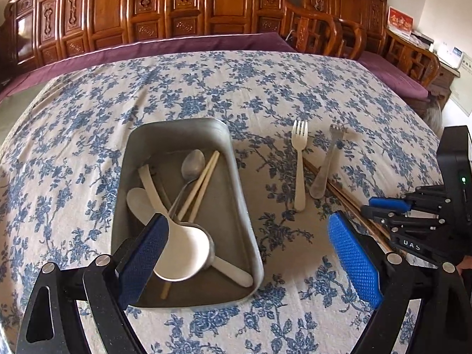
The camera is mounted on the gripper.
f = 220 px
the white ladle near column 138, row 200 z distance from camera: 0.20 m
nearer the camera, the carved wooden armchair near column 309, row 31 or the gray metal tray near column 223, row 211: The gray metal tray
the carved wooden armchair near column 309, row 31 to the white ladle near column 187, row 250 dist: 1.00 m
